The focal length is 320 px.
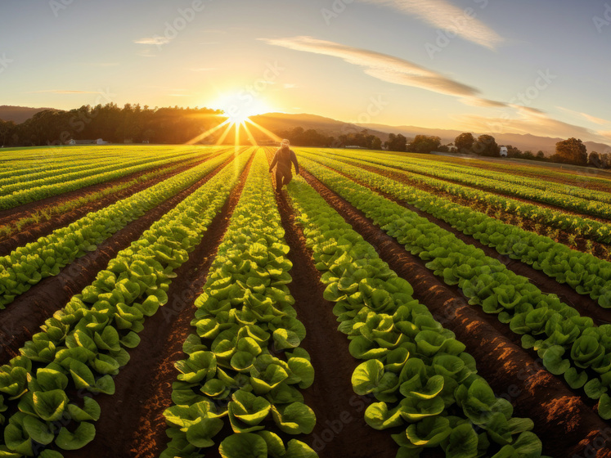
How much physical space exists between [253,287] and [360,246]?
9.05 feet

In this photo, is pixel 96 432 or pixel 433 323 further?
pixel 433 323

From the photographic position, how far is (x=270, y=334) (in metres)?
4.47

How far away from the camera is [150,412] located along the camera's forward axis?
3.71 meters

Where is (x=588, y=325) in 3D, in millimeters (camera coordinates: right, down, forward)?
(3528, 1217, 4327)

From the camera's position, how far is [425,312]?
182 inches

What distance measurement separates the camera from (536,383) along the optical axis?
13.0 feet

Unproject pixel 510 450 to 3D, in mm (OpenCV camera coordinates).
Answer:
(1639, 1784, 2732)

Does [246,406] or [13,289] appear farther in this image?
[13,289]

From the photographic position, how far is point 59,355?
11.8 feet

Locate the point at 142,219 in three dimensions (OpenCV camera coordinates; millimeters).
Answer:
(-5878, -340, 11201)

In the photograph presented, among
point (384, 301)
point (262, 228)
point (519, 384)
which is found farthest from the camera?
point (262, 228)

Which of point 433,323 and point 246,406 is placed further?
point 433,323

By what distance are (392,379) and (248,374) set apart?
1.62 m

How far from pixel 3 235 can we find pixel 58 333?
26.1ft

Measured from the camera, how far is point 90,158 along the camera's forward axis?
3916 cm

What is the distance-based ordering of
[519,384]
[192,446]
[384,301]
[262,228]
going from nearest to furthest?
[192,446] → [519,384] → [384,301] → [262,228]

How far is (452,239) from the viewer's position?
8000 mm

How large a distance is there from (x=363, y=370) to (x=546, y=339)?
8.45ft

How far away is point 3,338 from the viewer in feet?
15.1

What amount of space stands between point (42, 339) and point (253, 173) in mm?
19538

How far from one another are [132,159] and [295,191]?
2765 centimetres

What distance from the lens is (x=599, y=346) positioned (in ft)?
13.0
